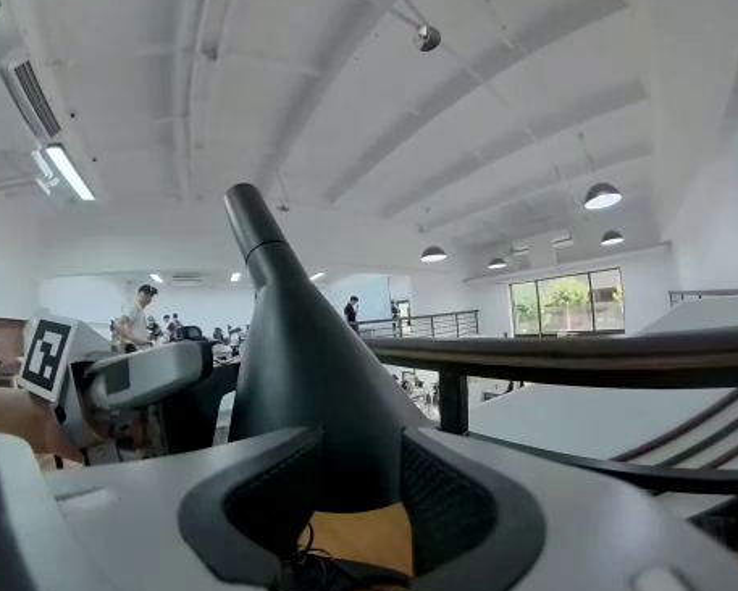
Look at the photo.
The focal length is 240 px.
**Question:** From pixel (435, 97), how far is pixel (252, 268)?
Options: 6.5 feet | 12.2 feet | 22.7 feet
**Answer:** 12.2 feet

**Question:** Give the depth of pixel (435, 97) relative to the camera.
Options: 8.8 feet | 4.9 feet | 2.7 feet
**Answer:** 8.8 feet

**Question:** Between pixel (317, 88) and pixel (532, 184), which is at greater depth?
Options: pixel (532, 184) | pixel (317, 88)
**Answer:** pixel (532, 184)

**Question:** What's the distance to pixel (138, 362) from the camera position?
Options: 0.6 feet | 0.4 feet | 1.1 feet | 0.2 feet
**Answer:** 0.4 feet

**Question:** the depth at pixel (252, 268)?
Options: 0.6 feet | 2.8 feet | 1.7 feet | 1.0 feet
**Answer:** 0.6 feet

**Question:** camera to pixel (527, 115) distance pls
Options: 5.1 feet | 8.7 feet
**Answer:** 8.7 feet

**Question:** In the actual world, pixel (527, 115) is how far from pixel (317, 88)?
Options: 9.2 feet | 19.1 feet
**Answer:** 9.2 feet

